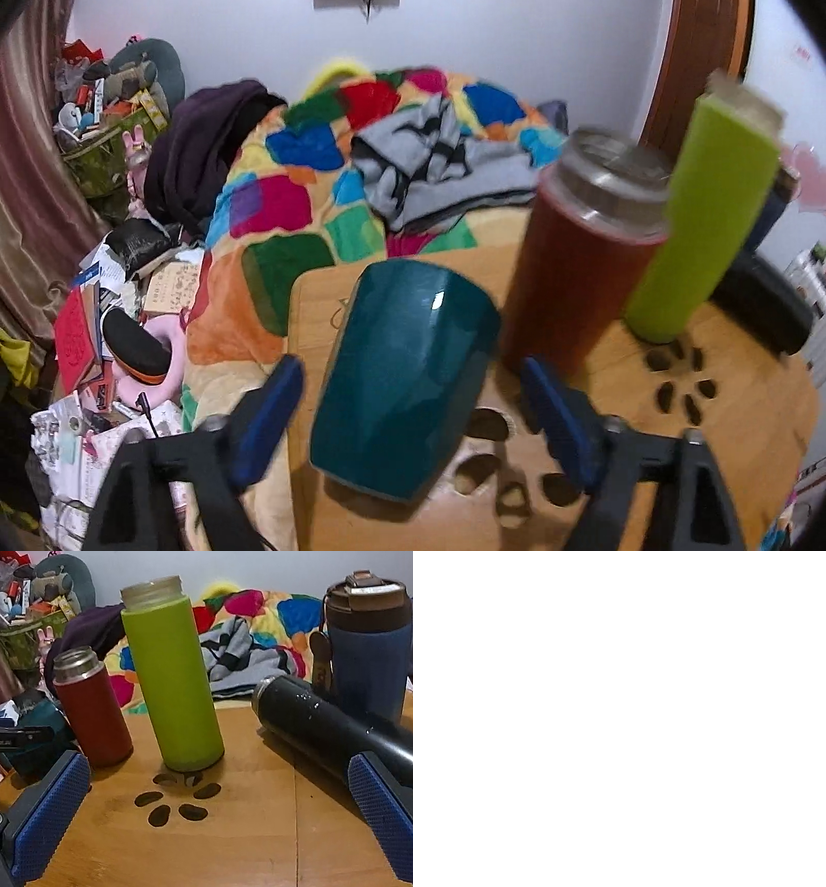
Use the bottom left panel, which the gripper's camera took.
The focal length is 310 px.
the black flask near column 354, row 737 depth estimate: 21.4 cm
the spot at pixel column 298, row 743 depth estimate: 26.7 cm
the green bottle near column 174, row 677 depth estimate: 25.8 cm
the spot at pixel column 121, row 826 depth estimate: 25.8 cm
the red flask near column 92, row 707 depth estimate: 30.3 cm
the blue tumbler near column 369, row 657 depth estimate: 23.0 cm
